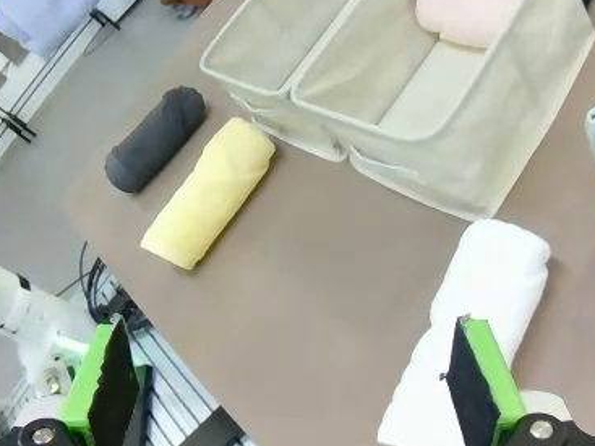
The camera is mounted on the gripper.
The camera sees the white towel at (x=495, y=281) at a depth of 18 inches.
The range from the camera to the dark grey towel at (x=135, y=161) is 38 inches.
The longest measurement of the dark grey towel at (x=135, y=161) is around 8 inches.
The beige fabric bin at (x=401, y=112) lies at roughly 29 inches from the camera.
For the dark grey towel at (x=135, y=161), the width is 3 inches.
